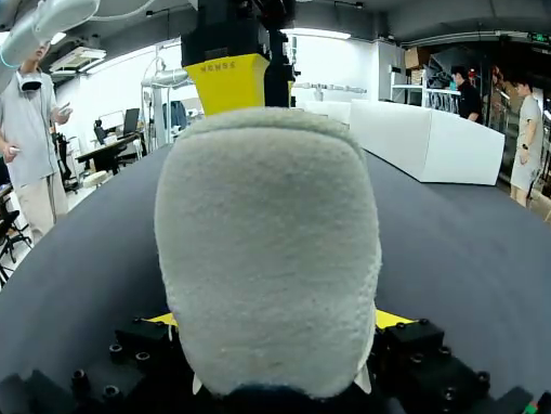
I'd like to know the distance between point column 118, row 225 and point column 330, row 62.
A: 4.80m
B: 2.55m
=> A
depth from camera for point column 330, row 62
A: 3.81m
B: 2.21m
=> A
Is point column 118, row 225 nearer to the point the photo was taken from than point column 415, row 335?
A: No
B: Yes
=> A
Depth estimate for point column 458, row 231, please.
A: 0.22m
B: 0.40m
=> A
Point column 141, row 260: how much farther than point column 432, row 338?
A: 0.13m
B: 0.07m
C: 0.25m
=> A
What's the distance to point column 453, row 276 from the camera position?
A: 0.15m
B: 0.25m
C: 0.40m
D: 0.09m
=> A
